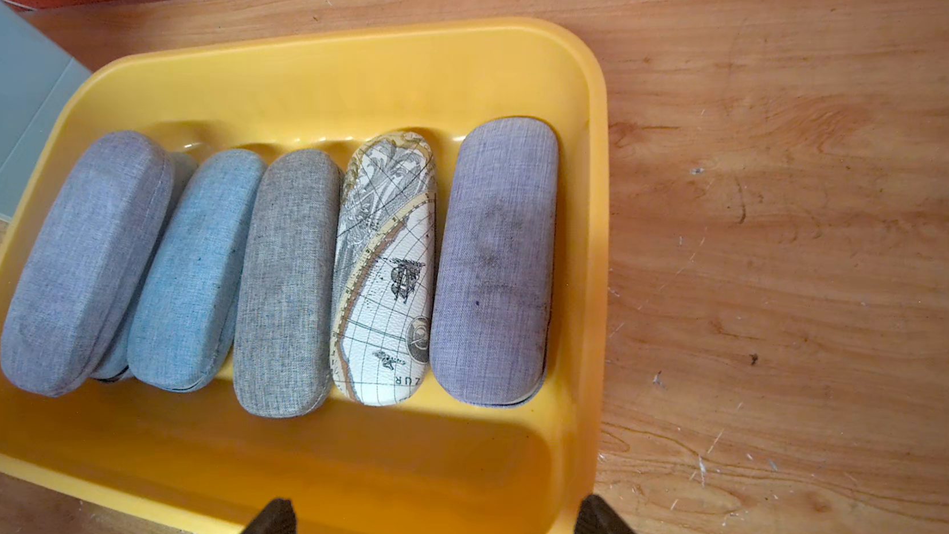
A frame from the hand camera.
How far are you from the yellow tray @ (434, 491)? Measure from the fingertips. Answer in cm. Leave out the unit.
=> 12.4
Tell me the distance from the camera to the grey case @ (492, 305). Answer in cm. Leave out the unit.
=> 19.7
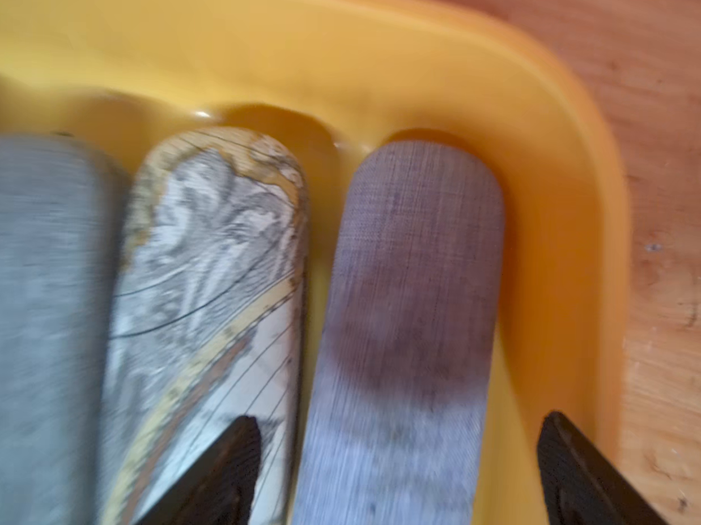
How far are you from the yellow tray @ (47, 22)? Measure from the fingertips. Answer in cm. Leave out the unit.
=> 17.2
